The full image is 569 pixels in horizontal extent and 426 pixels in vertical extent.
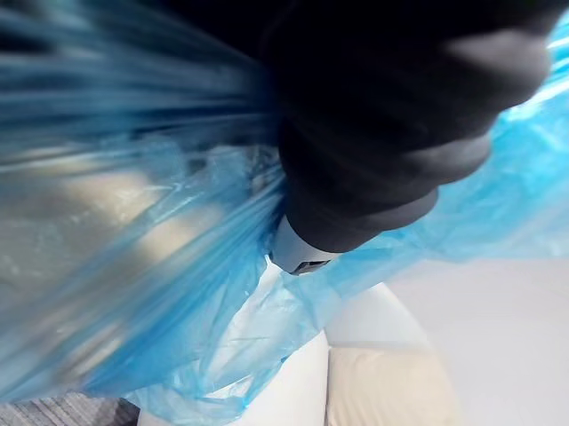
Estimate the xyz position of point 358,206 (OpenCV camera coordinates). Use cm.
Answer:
(1.7, -0.4, 6.9)

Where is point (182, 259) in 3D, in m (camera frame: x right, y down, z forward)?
(-0.036, 0.013, 0.089)

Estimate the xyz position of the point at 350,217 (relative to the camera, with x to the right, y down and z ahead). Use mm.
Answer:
(16, -1, 73)

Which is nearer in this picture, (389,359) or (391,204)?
(391,204)

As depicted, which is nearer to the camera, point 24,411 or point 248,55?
point 248,55

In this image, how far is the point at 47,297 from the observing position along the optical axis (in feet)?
0.24

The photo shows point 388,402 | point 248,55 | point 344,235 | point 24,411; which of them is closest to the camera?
point 248,55

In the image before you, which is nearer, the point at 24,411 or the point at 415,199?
the point at 415,199

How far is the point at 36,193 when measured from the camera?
2.39 inches

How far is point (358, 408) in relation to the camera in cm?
68.9

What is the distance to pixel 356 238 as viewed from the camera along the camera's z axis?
0.255 feet

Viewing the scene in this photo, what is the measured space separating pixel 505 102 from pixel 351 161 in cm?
2.9

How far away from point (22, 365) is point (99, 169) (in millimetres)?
107

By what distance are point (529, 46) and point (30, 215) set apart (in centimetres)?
10.4

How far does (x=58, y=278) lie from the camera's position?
72 millimetres

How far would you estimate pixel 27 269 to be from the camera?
68 millimetres

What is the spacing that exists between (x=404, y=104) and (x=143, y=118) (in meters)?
0.06

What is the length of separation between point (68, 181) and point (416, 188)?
0.264 ft

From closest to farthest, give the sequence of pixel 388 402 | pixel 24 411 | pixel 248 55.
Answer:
1. pixel 248 55
2. pixel 24 411
3. pixel 388 402

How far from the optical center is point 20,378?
0.368 feet

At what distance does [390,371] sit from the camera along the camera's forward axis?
30.13 inches

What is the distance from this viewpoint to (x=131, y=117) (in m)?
0.06
